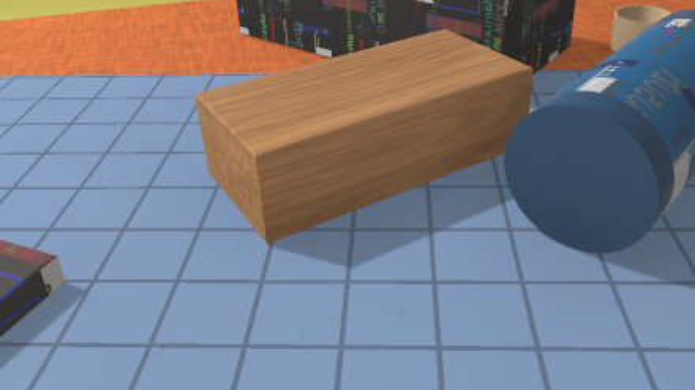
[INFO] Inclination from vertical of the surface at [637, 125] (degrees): 58°
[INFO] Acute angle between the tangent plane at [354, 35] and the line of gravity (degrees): 0°
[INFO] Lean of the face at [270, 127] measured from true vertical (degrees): 90°
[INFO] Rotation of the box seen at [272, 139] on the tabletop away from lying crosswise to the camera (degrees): 31°
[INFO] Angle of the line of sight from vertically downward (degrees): 56°
